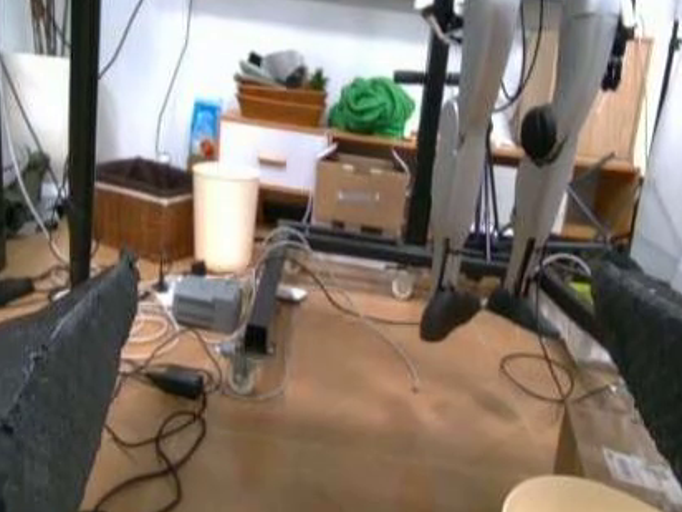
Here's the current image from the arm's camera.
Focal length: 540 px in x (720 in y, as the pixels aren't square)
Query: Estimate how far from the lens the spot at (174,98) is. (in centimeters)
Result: I'd estimate 261.2cm.
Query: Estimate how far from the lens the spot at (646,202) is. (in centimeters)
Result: I'd estimate 238.6cm.
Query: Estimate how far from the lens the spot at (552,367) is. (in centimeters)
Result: I'd estimate 166.8cm.
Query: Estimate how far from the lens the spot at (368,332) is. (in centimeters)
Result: I'd estimate 168.6cm.
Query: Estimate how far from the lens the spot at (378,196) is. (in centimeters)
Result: I'd estimate 216.3cm.
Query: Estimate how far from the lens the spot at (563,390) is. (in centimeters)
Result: I'd estimate 153.5cm.
